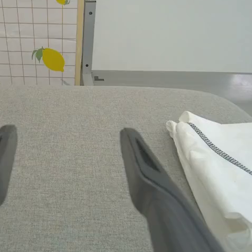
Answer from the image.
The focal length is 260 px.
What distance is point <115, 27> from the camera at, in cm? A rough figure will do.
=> 105
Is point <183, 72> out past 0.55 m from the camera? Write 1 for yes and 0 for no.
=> 1
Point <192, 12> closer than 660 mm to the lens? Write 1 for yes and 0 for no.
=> 0
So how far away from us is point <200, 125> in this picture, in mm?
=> 348
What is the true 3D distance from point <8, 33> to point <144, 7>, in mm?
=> 528
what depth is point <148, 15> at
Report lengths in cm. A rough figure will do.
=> 105
